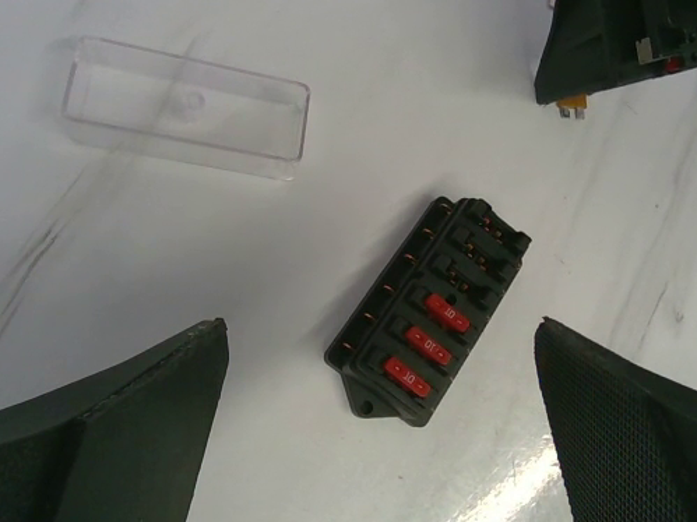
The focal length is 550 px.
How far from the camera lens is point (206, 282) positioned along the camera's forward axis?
9.09 inches

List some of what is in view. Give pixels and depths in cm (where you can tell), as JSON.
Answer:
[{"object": "clear lid", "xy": [185, 108]}, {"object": "fuse box", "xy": [429, 309], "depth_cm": 21.5}]

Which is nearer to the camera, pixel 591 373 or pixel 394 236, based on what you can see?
pixel 591 373

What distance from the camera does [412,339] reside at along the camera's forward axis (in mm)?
209

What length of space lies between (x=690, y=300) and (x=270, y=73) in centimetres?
24.9

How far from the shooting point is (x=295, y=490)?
221mm

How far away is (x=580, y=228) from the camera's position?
27.9cm

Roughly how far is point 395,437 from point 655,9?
7.71 inches

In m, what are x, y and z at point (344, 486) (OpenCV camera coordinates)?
(-0.002, 0.093, 0.225)

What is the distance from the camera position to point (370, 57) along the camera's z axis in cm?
27.2

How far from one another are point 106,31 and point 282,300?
141mm

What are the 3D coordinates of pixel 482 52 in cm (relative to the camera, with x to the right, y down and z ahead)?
(7.2, -11.2, 28.8)

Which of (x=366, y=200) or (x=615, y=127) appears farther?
(x=615, y=127)

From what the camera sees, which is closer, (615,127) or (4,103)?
(4,103)

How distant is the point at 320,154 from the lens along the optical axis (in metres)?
0.26

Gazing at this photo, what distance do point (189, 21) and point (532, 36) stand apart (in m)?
0.18

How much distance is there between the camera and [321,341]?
0.775 feet

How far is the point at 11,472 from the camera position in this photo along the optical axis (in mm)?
67
